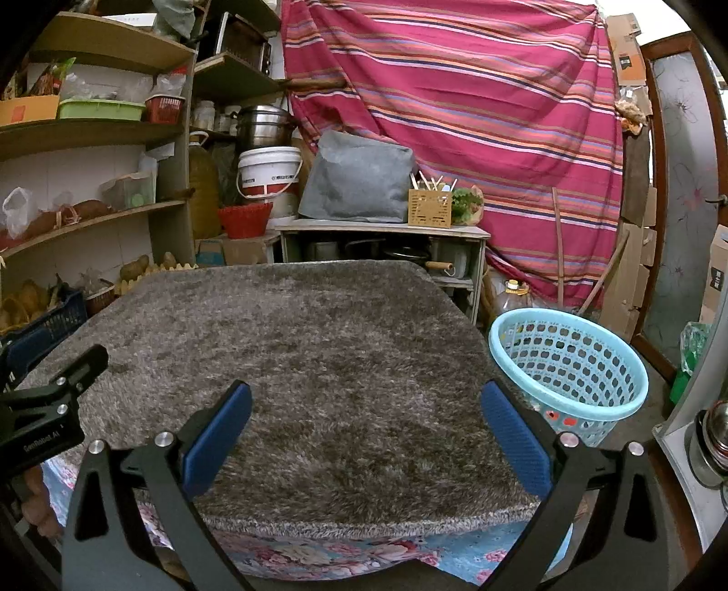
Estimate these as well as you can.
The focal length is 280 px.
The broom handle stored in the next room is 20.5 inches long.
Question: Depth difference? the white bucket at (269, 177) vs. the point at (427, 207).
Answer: About 15.9 cm.

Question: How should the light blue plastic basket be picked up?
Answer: Grip it firmly by the rim.

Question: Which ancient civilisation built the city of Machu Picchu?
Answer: Machu Picchu was built by the Inca civilisation.

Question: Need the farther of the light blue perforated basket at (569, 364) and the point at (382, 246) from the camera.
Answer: The point at (382, 246).

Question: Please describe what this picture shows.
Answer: The picture shows a cluttered storage room with a table covered by a furry grey-brown cloth, shelves of household goods on the left, a striped pink hanging at the back, and a light blue plastic basket on the right, with gripper fingers in the foreground.

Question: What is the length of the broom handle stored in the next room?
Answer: The broom handle is 20.5 inches long.

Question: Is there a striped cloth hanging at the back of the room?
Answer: Yes, a striped cloth hangs at the back of the room.

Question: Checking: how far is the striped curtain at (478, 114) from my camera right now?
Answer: About 104.3 cm.

